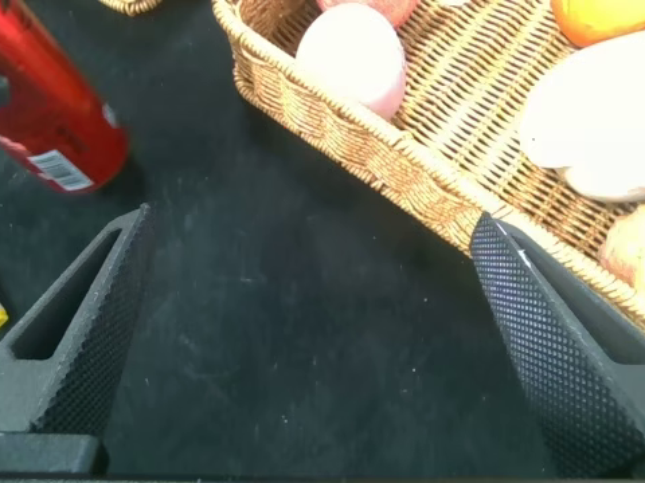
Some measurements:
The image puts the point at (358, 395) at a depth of 243 millimeters.
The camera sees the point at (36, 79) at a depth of 174 millimeters.
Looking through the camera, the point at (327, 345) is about 249 millimeters away.
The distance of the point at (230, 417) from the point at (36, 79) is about 192 millimeters.
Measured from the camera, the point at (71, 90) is 195 millimeters away.
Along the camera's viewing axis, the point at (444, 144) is 278 millimeters out.
